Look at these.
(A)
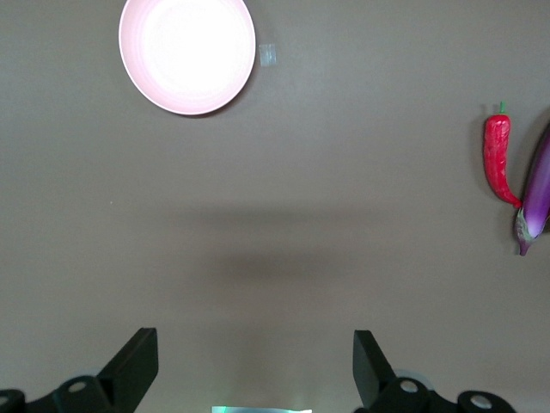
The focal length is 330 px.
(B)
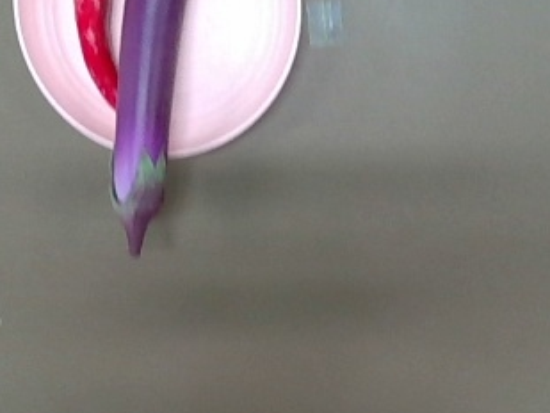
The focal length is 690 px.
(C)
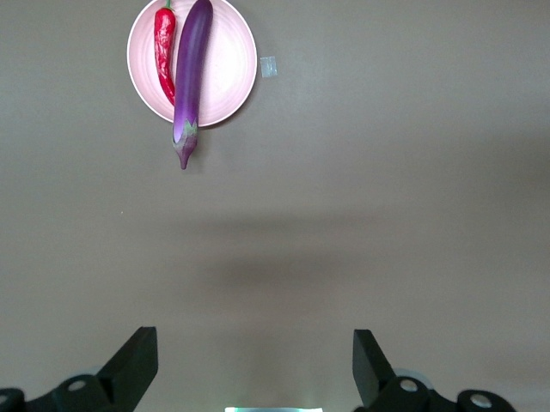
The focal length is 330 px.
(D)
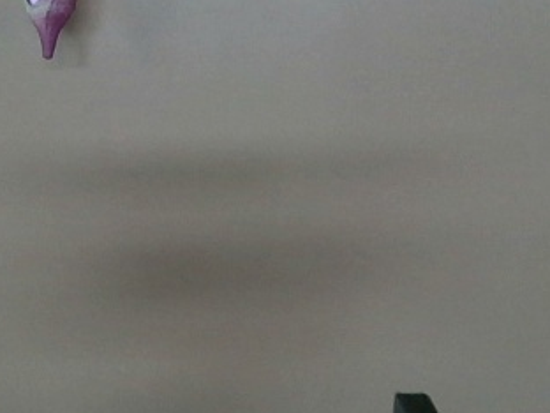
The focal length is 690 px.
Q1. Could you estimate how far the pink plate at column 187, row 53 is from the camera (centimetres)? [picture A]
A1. 49.6

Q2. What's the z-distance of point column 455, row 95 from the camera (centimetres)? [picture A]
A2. 51.0

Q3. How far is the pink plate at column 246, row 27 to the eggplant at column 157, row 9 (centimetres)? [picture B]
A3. 6.8

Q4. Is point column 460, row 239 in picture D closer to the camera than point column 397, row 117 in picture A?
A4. No.

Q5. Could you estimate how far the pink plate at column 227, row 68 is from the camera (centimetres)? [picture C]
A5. 52.5

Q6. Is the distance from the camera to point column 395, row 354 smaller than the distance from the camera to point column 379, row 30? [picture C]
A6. No.

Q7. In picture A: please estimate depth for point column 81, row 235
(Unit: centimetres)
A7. 57.0

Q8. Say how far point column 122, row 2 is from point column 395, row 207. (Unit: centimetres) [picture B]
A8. 24.7

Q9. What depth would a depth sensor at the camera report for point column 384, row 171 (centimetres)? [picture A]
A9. 53.8

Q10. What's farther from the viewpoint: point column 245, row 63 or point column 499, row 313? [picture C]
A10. point column 499, row 313

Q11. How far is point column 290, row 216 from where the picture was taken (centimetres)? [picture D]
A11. 59.1

